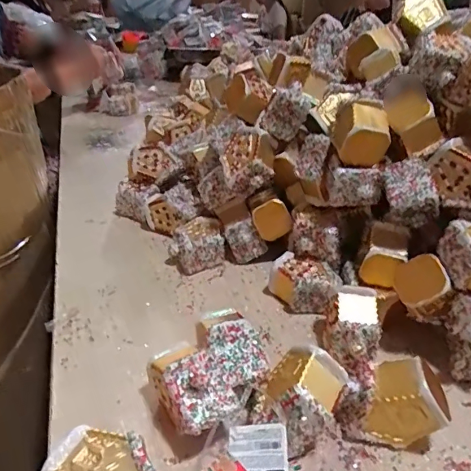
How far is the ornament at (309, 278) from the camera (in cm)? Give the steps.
Edge pixels: (273, 263), (329, 300)
Physical size: about 8.2 cm
Size in pixels = sqrt((329 - 273)^2 + (300 - 263)^2) = 67 px
Focal length: about 440 px
Distance = focal length * physical size / size in pixels = 440 * 8.2 / 67 = 53.9 cm
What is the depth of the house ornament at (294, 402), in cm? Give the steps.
Edge pixels: (252, 419), (322, 349)
Physical size: about 8.2 cm
Size in pixels = sqrt((322 - 252)^2 + (419 - 349)^2) = 99 px
Distance = focal length * physical size / size in pixels = 440 * 8.2 / 99 = 36.4 cm
